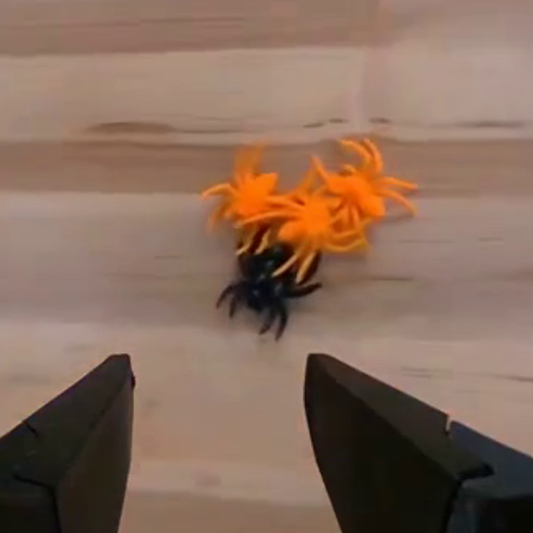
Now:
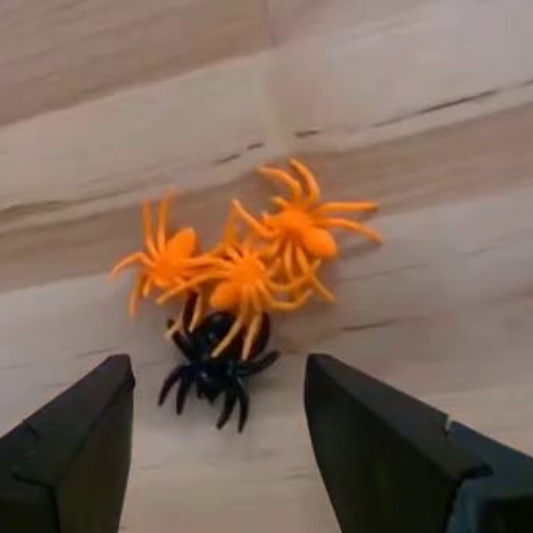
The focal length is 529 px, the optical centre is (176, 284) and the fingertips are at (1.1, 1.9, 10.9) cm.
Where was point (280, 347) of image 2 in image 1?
[322, 281]
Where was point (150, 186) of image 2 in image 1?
[245, 132]
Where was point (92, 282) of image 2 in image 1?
[181, 199]
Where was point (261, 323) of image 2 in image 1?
[314, 258]
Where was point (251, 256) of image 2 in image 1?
[319, 205]
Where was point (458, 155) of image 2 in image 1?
[487, 164]
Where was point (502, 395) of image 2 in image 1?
[475, 349]
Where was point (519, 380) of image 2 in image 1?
[489, 340]
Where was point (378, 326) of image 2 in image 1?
[397, 280]
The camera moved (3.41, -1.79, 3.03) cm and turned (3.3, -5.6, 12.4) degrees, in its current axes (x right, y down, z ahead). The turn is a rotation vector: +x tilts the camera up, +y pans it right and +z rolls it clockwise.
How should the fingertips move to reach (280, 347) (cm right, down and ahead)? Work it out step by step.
Same point in image 1: (322, 281)
Lens distortion: small
With the camera's turn undone = (322, 281) rotated by (-3.3, 5.6, -12.4) degrees = (378, 274)
Parallax in x = 378 - 280 = 98 px
Pixels from centre = 378 - 176 = 202 px
Depth = (focal length * move right - pixels from centre * move ahead) / parallax = (529 * 3.41 - 202 * 3.03) / 98 = (1803.89 - 612.06) / 98 = 1191.83 / 98 = 12.2 cm
Right of the camera = (x - centre x) * depth / focal length = (280 - 176) * 12.2 / 529 = 2.4 cm
Down from the camera = (y - centre y) * depth / focal length = (347 - 284) * 12.2 / 529 = 1.5 cm
From the fingertips = (right, down, depth) - fingertips = (2.4, 1.5, 12.2) - (1.1, 1.9, 10.9) = (1.3, -0.4, 1.3) cm
If I closed now, would that point be between the fingertips? maybe
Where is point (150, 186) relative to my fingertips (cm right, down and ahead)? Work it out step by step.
Same point in image 1: (245, 132)
Lens distortion: small
With the camera's turn undone = (245, 132) rotated by (-3.3, 5.6, -12.4) degrees = (265, 146)
Parallax in x = 265 - 150 = 115 px
Pixels from centre = 265 - 176 = 89 px
Depth = (focal length * move right - pixels from centre * move ahead) / parallax = (529 * 3.41 - 89 * 3.03) / 115 = (1803.89 - 269.67) / 115 = 1534.22 / 115 = 13.3 cm
Right of the camera = (x - centre x) * depth / focal length = (150 - 176) * 13.3 / 529 = -0.7 cm
Down from the camera = (y - centre y) * depth / focal length = (186 - 284) * 13.3 / 529 = -2.5 cm
From the fingertips = (right, down, depth) - fingertips = (-0.7, -2.5, 13.3) - (1.1, 1.9, 10.9) = (-1.8, -4.4, 2.4) cm
If I closed now, would that point be between the fingertips? no
